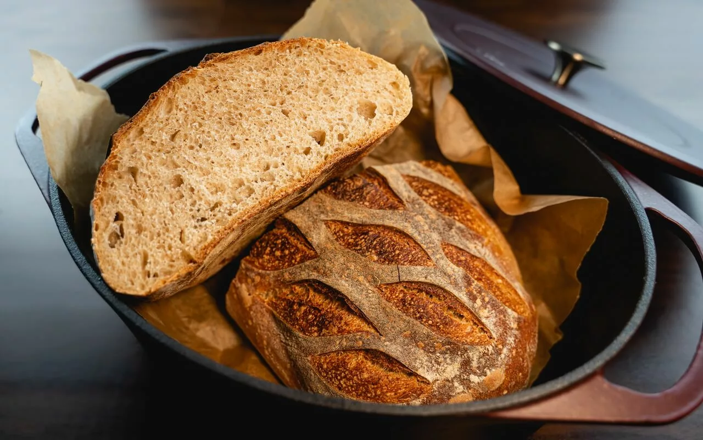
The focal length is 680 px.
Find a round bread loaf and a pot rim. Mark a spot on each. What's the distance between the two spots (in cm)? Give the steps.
Round bread loaf: pixel (389, 292), depth: about 38.6 cm
Pot rim: pixel (352, 403), depth: about 28.4 cm
Difference across the image: about 4.1 cm
Depth difference = 38.6 - 28.4 = 10.2 cm
Distance = sqrt(difference across the image^2 + depth difference^2) = sqrt(4.1^2 + 10.2^2) = 11.0 cm
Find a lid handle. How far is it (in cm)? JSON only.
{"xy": [569, 62], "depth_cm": 49.8}
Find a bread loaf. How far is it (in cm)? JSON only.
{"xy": [235, 156], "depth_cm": 37.1}
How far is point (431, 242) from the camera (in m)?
0.404
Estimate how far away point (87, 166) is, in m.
0.399
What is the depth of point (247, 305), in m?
0.408
